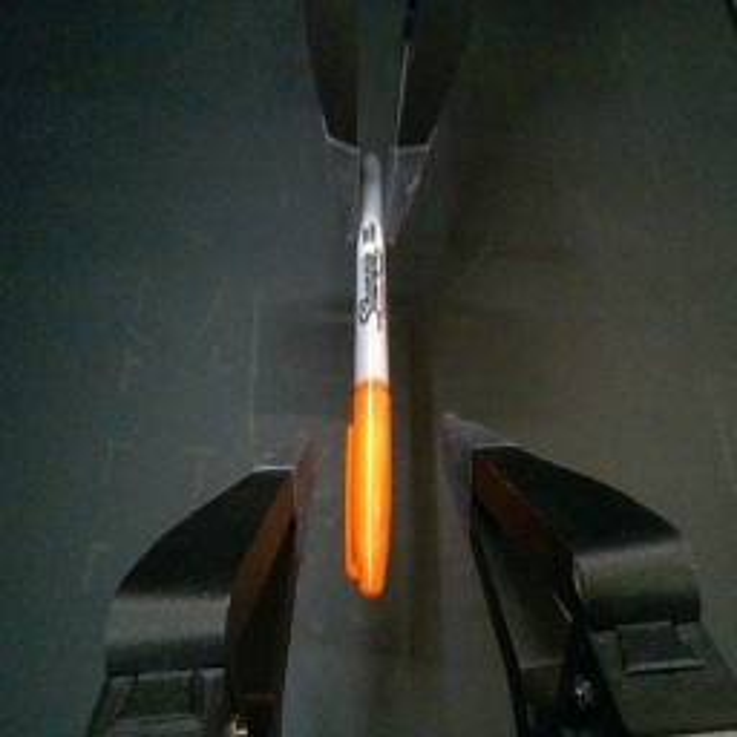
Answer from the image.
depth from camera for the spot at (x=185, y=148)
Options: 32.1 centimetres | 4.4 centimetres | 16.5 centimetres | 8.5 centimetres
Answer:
32.1 centimetres
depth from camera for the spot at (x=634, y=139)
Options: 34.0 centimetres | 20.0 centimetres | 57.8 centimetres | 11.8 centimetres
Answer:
34.0 centimetres
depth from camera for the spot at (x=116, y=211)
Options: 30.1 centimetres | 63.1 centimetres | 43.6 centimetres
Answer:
30.1 centimetres
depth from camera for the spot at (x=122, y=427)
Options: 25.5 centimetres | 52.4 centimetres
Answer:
25.5 centimetres
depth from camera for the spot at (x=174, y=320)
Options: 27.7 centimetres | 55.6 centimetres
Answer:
27.7 centimetres
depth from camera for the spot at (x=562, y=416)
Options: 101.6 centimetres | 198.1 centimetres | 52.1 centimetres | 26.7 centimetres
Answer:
26.7 centimetres
